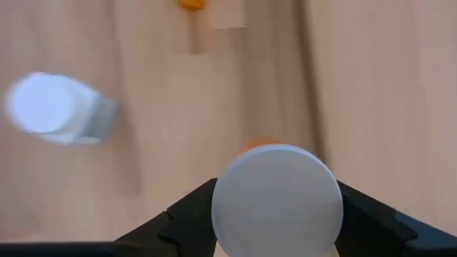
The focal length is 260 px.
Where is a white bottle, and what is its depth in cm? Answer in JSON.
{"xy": [58, 110], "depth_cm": 17.7}
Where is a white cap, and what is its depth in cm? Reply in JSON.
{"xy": [41, 103], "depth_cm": 17.2}
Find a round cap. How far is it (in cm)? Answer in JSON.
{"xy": [277, 205], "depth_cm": 8.5}
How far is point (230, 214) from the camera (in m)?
0.085
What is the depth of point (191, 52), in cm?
27.3
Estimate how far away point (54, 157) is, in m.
0.246
